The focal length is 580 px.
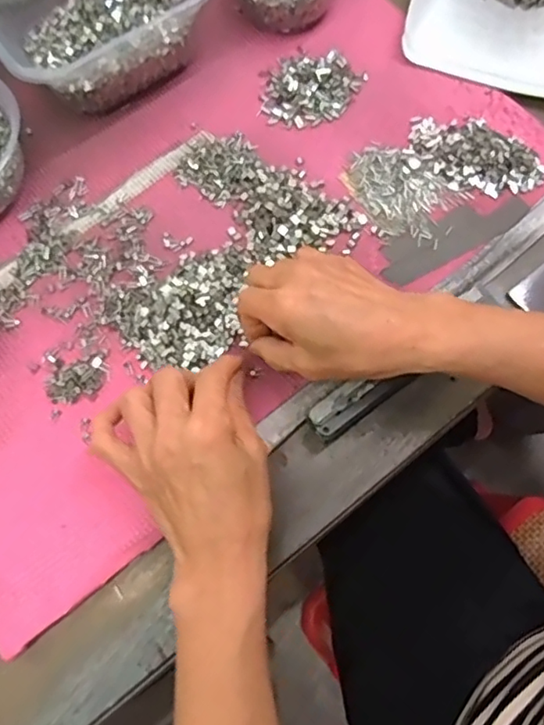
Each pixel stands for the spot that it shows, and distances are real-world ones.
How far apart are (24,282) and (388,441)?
0.947 feet

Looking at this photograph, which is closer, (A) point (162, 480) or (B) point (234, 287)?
(A) point (162, 480)

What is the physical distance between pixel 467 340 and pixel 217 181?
23.6 centimetres

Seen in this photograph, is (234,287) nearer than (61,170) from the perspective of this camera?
Yes

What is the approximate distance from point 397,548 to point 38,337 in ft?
1.202

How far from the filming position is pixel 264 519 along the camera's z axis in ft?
1.089

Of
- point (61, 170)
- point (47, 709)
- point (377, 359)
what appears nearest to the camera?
point (377, 359)

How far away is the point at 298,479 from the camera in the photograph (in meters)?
0.393

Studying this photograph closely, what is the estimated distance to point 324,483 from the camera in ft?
1.285

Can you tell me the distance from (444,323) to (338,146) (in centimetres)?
20.5

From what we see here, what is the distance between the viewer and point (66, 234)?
0.446 m

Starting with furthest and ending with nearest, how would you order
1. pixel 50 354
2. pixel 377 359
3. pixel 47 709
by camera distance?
1. pixel 50 354
2. pixel 47 709
3. pixel 377 359

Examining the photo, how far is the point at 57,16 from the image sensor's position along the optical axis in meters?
0.501

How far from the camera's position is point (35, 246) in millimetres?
445

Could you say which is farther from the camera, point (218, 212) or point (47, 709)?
point (218, 212)

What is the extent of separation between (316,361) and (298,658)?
2.597ft

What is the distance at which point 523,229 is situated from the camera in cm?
42.2

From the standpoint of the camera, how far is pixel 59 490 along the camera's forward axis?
15.43 inches

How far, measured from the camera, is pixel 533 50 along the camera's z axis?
0.469 m

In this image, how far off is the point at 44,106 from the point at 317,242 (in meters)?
0.268

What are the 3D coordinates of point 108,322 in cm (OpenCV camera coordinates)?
(-11.7, -2.9, 42.3)

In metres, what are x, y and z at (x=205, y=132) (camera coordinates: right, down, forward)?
(-0.055, -0.189, 0.470)

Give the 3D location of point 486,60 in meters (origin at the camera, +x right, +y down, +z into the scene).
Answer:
(0.183, -0.257, 0.472)
